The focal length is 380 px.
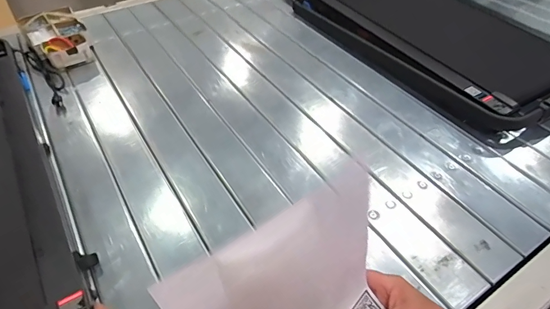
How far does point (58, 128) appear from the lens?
39.35 inches

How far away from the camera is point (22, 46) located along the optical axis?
4.287ft

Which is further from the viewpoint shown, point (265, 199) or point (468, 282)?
point (265, 199)

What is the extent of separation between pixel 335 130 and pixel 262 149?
215 millimetres

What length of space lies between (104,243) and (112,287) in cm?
9.8

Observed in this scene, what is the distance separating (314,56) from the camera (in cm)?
129.4

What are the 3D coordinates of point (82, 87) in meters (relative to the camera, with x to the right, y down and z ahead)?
(-0.585, -0.205, 1.134)

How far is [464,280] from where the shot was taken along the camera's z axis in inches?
27.79

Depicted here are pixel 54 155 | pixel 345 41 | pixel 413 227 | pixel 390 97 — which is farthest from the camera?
pixel 345 41

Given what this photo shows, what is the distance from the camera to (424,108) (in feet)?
3.49

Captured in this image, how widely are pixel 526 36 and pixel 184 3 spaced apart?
1.30 metres

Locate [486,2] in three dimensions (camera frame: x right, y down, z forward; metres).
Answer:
(0.933, -0.673, 1.635)

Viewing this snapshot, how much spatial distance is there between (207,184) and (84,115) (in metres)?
0.45

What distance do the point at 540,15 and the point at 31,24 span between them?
2.02m

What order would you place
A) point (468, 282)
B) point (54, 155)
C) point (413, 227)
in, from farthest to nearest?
point (54, 155) → point (413, 227) → point (468, 282)

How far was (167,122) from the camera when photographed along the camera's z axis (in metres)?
1.01

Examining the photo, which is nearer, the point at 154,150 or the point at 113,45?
the point at 154,150

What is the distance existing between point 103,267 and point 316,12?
1.16m

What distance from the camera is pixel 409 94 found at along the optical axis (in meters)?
1.10

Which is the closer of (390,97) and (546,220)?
(546,220)

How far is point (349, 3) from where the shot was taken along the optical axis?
1417 mm

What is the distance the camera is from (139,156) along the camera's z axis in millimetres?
932

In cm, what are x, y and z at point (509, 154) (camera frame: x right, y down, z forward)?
(59.3, -0.2, 95.3)
